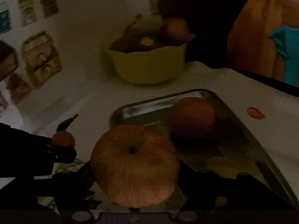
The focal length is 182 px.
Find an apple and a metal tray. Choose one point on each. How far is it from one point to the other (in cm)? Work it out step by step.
Apple: at (135, 166), depth ≈ 10.2 cm
Metal tray: at (255, 146), depth ≈ 21.5 cm
Difference across the image ≈ 17.2 cm
Depth difference = 21.5 - 10.2 = 11.3 cm
Total distance = √(difference across the image² + depth difference²) = √(17.2² + 11.3²) = 20.6 cm
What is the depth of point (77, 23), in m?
0.35
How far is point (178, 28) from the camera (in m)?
0.33
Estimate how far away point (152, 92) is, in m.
0.39
